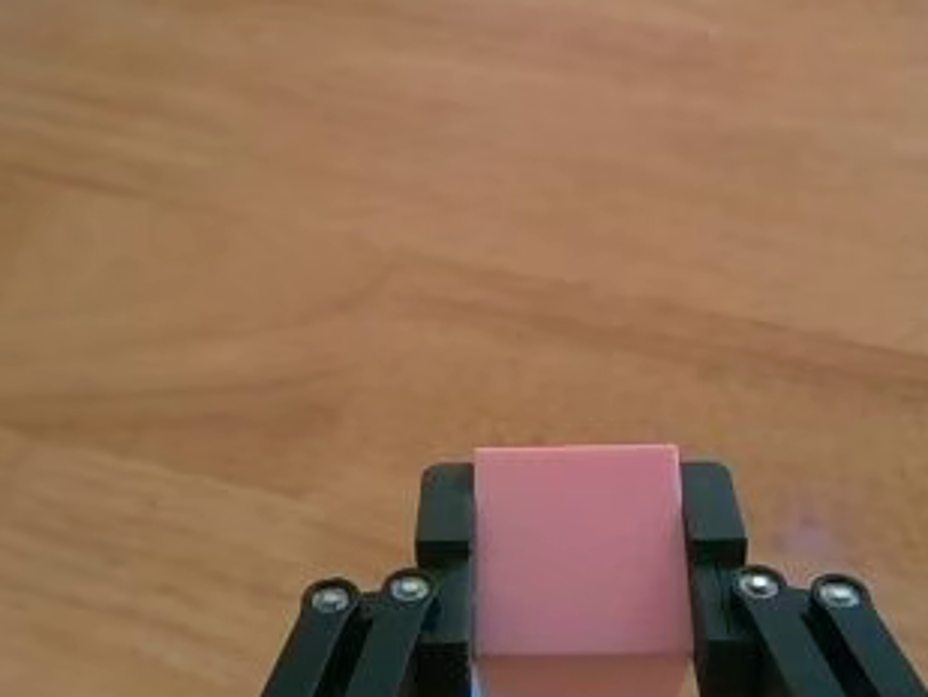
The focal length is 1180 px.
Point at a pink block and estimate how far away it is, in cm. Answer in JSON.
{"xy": [581, 524], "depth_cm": 16.5}
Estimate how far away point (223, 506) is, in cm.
28.3
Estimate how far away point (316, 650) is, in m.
0.136
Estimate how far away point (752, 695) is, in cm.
14.2
